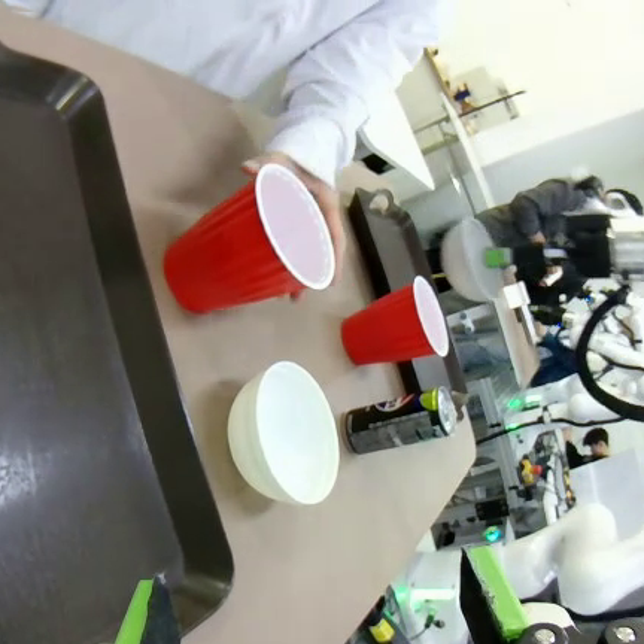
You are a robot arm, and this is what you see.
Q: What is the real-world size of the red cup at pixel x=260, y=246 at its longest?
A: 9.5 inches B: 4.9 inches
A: B
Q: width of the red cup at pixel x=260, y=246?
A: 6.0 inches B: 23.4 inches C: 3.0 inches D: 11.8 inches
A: C
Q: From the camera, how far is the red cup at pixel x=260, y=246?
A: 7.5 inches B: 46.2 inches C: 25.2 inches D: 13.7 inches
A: D
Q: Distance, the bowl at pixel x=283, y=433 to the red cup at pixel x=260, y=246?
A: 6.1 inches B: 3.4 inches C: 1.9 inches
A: A
